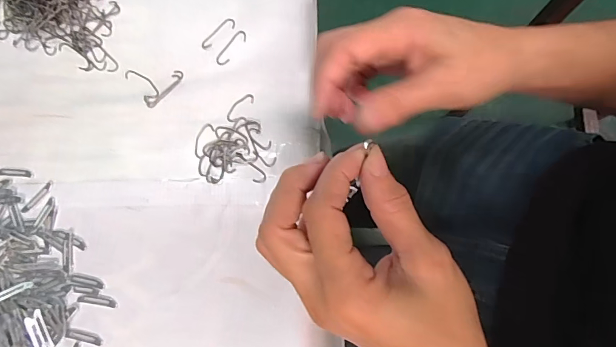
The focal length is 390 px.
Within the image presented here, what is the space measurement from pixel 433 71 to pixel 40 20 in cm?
37.1

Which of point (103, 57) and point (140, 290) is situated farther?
point (103, 57)

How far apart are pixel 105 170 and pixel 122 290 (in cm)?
10.6

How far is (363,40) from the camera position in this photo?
0.712 ft

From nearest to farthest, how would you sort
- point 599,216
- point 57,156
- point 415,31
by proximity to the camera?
point 415,31, point 599,216, point 57,156

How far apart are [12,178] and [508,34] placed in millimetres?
407

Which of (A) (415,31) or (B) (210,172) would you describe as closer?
(A) (415,31)

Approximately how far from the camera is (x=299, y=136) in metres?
0.364

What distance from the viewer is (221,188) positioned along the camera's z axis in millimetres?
353

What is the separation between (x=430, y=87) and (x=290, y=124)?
0.564ft

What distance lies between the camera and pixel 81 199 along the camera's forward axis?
347 mm

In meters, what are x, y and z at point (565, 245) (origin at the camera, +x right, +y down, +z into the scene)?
(0.212, 0.059, 0.323)

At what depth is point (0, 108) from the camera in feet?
1.188

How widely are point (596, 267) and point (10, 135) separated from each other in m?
0.512

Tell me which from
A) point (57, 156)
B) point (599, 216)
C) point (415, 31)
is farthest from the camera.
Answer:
point (57, 156)

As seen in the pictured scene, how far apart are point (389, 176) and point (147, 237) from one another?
0.245 metres

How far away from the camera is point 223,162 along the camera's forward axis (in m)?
0.358

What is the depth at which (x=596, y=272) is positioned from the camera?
309 millimetres

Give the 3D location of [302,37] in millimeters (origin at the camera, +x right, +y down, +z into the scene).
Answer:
(-6, -136, 392)

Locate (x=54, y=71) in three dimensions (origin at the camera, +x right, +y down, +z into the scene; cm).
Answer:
(-23.9, -9.6, 37.2)

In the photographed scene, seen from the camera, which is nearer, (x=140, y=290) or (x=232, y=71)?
(x=140, y=290)

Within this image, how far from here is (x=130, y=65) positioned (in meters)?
0.377

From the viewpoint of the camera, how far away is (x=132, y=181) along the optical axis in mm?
352
